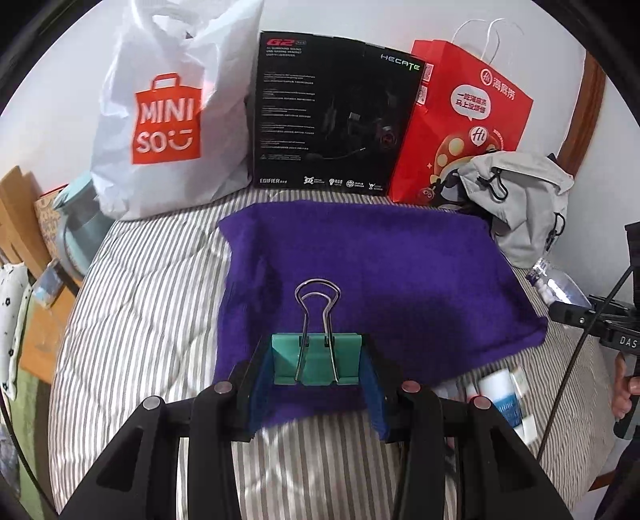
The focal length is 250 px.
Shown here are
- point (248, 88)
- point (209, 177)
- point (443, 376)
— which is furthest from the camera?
point (209, 177)

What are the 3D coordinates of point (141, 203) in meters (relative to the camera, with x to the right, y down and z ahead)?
(-0.228, -0.097, 0.252)

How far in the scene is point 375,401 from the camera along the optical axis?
74 millimetres

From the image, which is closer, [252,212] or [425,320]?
[425,320]

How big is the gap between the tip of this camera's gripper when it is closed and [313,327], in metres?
0.080

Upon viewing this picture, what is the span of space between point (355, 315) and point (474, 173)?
0.898ft

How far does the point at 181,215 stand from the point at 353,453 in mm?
343

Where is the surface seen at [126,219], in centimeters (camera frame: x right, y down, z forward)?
(-27.4, -8.3, 26.9)

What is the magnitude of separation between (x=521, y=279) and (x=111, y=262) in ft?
2.003

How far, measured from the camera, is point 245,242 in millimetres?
228

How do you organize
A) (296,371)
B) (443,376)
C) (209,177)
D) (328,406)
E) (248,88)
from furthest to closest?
1. (209,177)
2. (248,88)
3. (443,376)
4. (328,406)
5. (296,371)

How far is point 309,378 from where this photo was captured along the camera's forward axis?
109mm

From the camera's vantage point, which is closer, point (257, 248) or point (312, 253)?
point (257, 248)

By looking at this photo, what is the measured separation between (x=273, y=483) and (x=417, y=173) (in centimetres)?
40.9

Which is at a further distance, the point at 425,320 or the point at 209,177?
the point at 209,177

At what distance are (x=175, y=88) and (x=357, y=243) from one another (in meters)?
0.275

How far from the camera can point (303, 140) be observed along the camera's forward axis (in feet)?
0.962

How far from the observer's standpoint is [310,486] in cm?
13.2

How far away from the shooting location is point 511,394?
0.503 ft

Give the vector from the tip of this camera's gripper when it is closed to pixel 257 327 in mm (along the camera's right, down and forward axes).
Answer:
(-45, 4, 53)

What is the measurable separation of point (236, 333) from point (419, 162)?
33.2cm

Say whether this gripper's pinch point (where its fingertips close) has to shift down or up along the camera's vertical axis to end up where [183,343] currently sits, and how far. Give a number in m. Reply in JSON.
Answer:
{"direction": "down", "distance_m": 0.025}

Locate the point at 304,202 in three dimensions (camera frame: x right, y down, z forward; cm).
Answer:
(-1.4, -8.7, 27.4)

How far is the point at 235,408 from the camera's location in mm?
67

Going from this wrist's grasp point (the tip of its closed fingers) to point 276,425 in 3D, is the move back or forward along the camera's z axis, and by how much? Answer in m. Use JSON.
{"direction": "forward", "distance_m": 0.031}

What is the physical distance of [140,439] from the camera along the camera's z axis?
4.6cm

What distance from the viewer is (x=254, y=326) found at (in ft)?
0.596
